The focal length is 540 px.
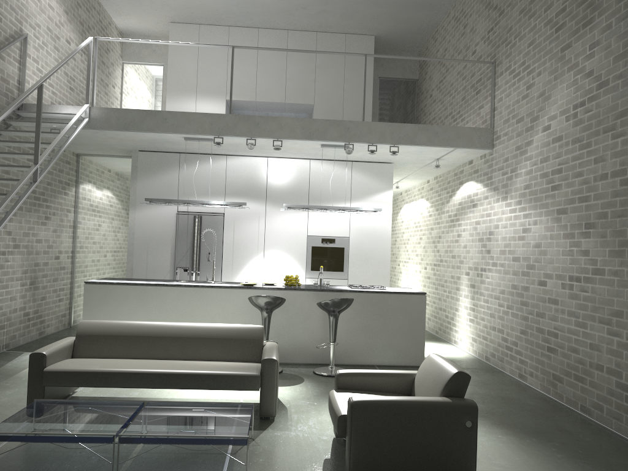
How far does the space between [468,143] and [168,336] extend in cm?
487

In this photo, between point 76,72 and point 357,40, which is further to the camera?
point 357,40

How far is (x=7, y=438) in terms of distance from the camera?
336 centimetres

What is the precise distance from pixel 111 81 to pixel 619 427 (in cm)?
1047

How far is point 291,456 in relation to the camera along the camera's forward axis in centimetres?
388

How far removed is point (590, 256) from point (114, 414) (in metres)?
4.39

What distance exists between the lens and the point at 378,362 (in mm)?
7089

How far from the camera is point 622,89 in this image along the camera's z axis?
15.7ft

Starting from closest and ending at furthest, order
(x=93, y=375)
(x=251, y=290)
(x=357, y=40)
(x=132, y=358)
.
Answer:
1. (x=93, y=375)
2. (x=132, y=358)
3. (x=251, y=290)
4. (x=357, y=40)

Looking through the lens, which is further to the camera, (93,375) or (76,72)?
(76,72)

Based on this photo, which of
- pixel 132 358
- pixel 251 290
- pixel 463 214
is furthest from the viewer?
pixel 463 214

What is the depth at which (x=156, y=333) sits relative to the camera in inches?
207

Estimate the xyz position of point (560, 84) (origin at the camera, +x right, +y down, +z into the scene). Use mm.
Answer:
(2661, -1634, 5878)

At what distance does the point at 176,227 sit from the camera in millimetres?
8845

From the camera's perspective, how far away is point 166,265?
28.9ft

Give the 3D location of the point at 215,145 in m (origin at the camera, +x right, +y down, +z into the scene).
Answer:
(-1.34, -1.22, 7.41)

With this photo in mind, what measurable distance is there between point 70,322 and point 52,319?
72cm

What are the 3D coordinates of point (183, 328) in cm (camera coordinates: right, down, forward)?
(-128, 91, 531)

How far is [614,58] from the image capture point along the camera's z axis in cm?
493

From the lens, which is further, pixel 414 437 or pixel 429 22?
pixel 429 22

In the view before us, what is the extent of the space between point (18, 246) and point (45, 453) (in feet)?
14.6

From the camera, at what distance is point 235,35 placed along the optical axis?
36.5 ft

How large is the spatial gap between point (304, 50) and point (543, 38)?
3.06 metres
